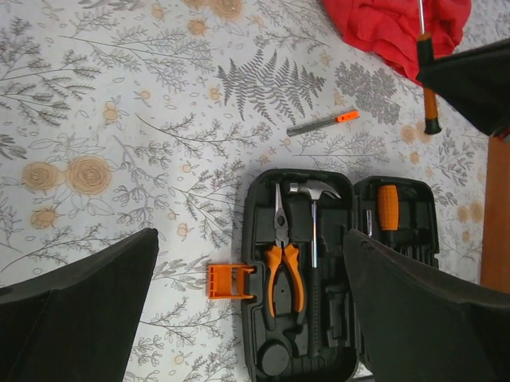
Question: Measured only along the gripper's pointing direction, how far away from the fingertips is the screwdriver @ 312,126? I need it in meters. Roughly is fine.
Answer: 0.25 m along the approach axis.

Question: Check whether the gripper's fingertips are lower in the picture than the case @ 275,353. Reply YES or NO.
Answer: NO.

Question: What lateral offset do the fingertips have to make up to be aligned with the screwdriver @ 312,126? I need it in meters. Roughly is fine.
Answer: Around 0.08 m right.

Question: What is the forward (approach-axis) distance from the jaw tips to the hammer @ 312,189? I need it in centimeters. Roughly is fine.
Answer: The hammer @ 312,189: 17 cm.

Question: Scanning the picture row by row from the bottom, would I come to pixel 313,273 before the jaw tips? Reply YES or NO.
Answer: YES.

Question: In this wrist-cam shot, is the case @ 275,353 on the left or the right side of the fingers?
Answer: For the case @ 275,353, it's right.

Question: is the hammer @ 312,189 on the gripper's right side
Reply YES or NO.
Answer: YES.

